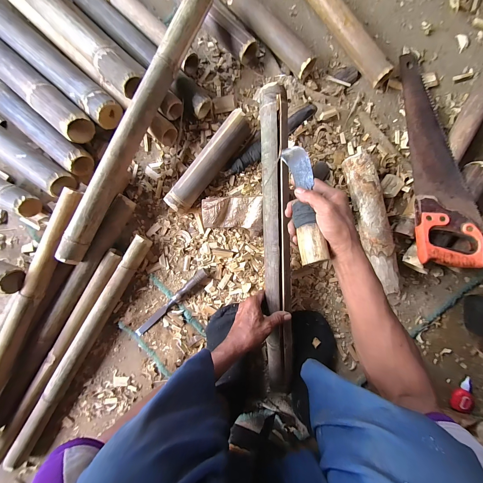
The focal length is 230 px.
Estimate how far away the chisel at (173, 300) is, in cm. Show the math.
Endpoints: (138, 336), (207, 269)
Real size ≈ 23.9 cm
Size in the image = √((207 - 138)² + (336 - 269)²) = 96 px
Distance = focal length · real size / size in the image = 230 · 23.9 / 96 = 57.3 cm
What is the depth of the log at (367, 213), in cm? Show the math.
Endpoints: (355, 154), (392, 294)
Real size ≈ 33.5 cm
Size in the image = √((392 - 355)² + (294 - 154)²) = 145 px
Distance = focal length · real size / size in the image = 230 · 33.5 / 145 = 53.1 cm
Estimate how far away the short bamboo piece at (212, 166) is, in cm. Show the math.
Endpoints: (245, 116), (172, 209)
Real size ≈ 28.6 cm
Size in the image = √((245 - 172)² + (209 - 116)²) = 118 px
Distance = focal length · real size / size in the image = 230 · 28.6 / 118 = 55.7 cm
